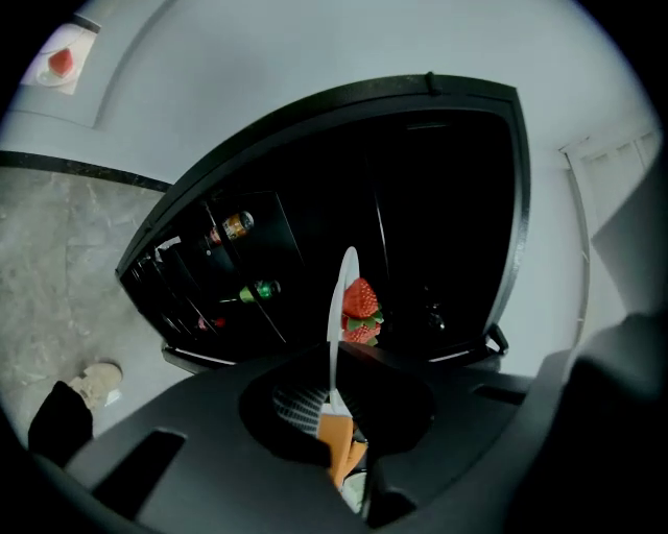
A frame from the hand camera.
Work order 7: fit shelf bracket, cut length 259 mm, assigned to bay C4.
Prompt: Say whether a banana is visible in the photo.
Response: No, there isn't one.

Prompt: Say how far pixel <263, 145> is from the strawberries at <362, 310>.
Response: Approximately 0.17 metres

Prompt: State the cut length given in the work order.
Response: The cut length is 259 mm.

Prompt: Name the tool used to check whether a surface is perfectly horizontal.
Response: A spirit level

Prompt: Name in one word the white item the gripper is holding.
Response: Plate

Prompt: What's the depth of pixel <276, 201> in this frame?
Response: Approximately 0.36 metres

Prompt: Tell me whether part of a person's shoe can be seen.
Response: Yes, at the lower left.

